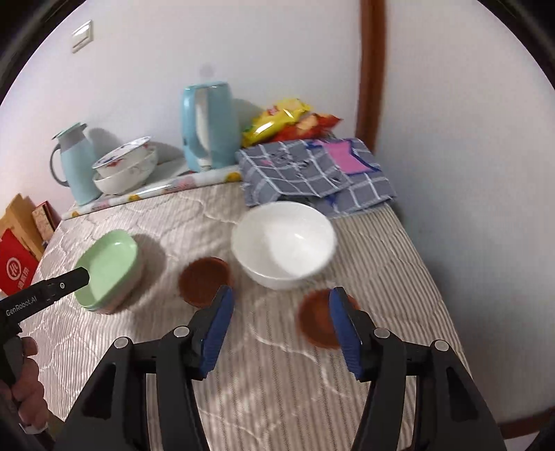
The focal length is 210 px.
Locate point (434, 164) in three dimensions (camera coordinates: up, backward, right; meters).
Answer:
(0.150, -0.344, 0.317)

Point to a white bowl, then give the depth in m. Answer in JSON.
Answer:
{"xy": [284, 243], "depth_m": 0.289}

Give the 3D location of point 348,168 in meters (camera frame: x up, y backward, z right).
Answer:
(0.127, -0.371, 0.124)

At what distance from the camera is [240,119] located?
1.681 ft

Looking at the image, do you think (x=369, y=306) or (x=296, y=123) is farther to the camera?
(x=296, y=123)

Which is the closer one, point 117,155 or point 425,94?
point 425,94

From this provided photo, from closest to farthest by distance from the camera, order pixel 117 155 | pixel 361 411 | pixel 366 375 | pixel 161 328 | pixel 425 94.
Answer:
1. pixel 366 375
2. pixel 361 411
3. pixel 161 328
4. pixel 425 94
5. pixel 117 155

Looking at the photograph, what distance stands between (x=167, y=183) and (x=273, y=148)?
0.237 meters

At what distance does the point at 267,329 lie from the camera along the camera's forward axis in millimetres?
231

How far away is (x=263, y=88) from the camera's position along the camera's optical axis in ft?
1.517

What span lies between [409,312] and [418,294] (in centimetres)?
3.4

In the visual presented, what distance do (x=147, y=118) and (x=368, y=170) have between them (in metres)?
0.579

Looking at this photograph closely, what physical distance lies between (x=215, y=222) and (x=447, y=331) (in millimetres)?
400

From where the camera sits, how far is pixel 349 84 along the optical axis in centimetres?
47.2

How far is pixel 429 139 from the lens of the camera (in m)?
0.336

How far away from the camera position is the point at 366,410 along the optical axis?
4.3cm

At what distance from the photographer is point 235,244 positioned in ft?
0.796

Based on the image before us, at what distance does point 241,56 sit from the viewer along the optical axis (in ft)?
1.268
